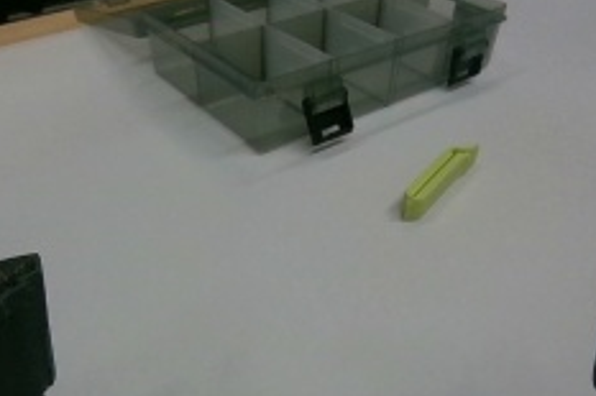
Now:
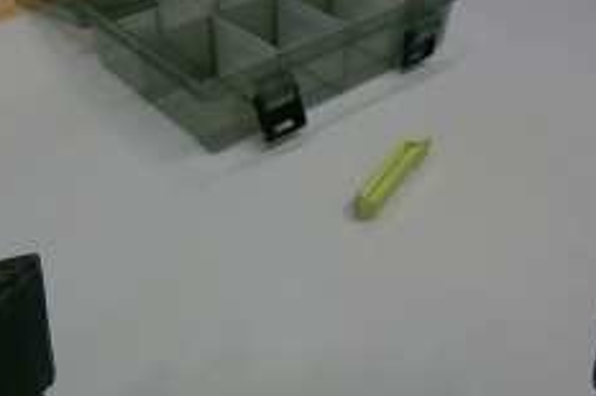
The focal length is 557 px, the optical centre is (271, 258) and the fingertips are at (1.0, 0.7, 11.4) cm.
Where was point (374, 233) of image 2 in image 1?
[418, 234]
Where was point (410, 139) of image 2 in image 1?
[457, 145]
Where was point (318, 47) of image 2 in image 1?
[367, 56]
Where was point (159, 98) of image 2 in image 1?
[209, 103]
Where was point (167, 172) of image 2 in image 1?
[212, 172]
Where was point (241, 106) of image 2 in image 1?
[289, 112]
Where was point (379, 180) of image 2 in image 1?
[426, 181]
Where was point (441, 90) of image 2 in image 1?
[488, 106]
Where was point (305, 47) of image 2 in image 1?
[355, 55]
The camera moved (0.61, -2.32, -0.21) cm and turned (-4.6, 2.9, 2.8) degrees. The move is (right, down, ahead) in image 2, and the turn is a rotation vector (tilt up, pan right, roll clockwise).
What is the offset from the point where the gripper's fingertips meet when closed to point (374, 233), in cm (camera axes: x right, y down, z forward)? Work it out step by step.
Match in image 1: (418, 234)
Lens distortion: small
Without the rotation = (418, 234) rotated by (4.6, -2.9, -2.8) degrees = (387, 183)
Parallax in y = 183 - 233 = -50 px
Pixels from centre = 183 - 258 = -75 px
Depth = (focal length * move down - pixels from centre * move ahead) / parallax = (557 * (-2.32) - (-75) * (-0.21)) / (-50) = (-1292.24 - 15.75) / (-50) = -1307.99 / (-50) = 26.2 cm
Right of the camera = (x - centre x) * depth / focal length = (374 - 271) * 26.2 / 557 = 4.8 cm
Down from the camera = (y - centre y) * depth / focal length = (233 - 258) * 26.2 / 557 = -1.2 cm
Offset = (right, down, depth) - fingertips = (4.8, -1.2, 26.2) - (1.0, 0.7, 11.4) = (3.8, -1.9, 14.8) cm
Would closing now pinch that exact spot? no
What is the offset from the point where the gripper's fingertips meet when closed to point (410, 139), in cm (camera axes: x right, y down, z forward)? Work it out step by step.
Match in image 1: (457, 145)
Lens distortion: small
Without the rotation = (457, 145) rotated by (4.6, -2.9, -2.8) degrees = (423, 91)
Parallax in y = 91 - 139 = -48 px
Pixels from centre = 91 - 258 = -167 px
Depth = (focal length * move down - pixels from centre * move ahead) / parallax = (557 * (-2.32) - (-167) * (-0.21)) / (-48) = (-1292.24 - 35.07) / (-48) = -1327.31 / (-48) = 27.7 cm
Right of the camera = (x - centre x) * depth / focal length = (410 - 271) * 27.7 / 557 = 6.9 cm
Down from the camera = (y - centre y) * depth / focal length = (139 - 258) * 27.7 / 557 = -5.9 cm
Offset = (right, down, depth) - fingertips = (6.9, -5.9, 27.7) - (1.0, 0.7, 11.4) = (5.9, -6.6, 16.3) cm
Would closing now pinch that exact spot? no
